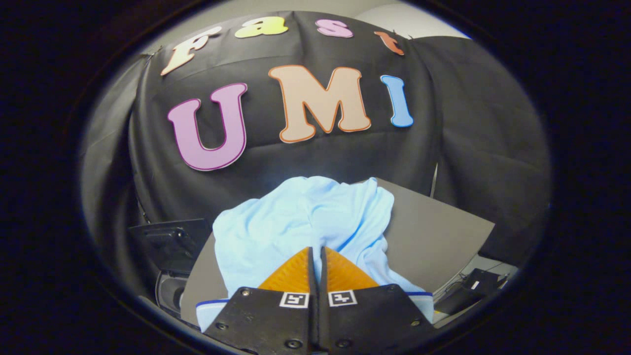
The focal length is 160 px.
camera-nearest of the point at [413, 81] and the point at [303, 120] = point at [303, 120]
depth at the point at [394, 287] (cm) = 6
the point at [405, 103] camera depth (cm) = 56
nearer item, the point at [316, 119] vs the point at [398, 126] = point at [316, 119]
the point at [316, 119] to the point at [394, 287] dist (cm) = 49
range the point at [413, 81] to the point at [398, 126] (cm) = 37
